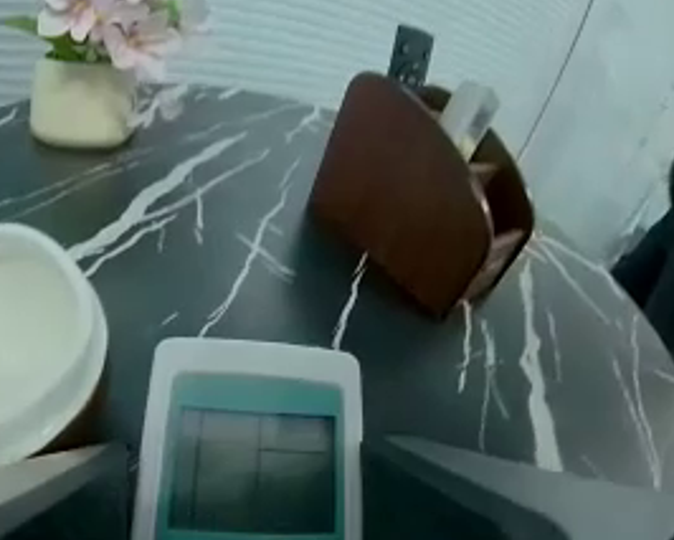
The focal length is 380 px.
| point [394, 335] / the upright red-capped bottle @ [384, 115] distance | No upright red-capped bottle in view. |
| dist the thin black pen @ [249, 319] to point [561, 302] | Not visible. |
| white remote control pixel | [249, 498] |
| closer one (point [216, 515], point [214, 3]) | Point [216, 515]. |
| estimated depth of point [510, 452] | 0.205 m. |
